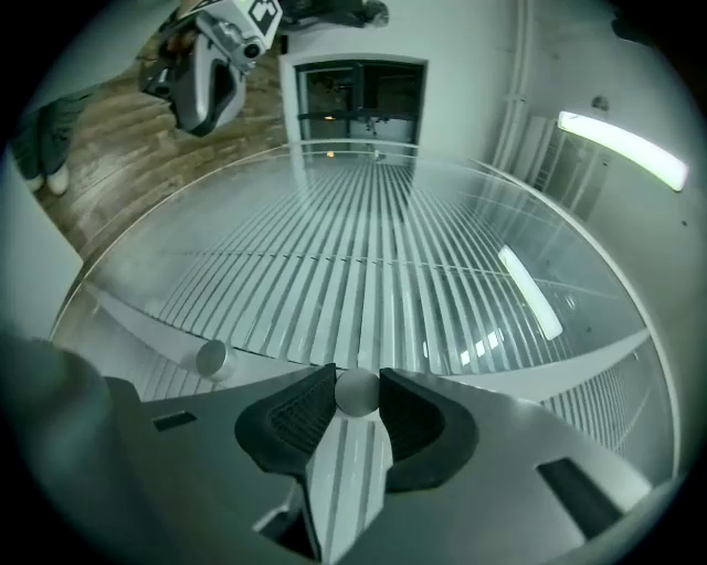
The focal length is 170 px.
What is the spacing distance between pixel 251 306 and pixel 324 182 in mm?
451

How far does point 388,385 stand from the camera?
9.5 cm

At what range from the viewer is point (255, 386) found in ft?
0.21

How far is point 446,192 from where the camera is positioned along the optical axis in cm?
46.5

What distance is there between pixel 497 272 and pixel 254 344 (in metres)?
0.36

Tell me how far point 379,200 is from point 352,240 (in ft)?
0.60

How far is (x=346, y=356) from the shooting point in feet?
0.49

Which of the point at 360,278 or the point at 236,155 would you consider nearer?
the point at 360,278

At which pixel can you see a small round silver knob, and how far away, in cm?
(357, 394), 10.4 cm

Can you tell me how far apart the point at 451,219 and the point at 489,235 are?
9.6 centimetres

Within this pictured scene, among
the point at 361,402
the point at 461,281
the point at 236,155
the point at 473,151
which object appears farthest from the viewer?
the point at 473,151

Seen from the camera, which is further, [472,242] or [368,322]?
[472,242]

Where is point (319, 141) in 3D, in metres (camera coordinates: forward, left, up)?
(1.095, 0.291, 1.132)

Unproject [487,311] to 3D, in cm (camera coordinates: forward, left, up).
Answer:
(18.3, -17.1, -3.9)

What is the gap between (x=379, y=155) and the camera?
33.59 inches

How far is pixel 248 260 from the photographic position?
23.7cm

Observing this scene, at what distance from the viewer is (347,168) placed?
0.61m

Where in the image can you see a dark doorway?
[359,95]

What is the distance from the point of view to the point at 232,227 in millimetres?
304
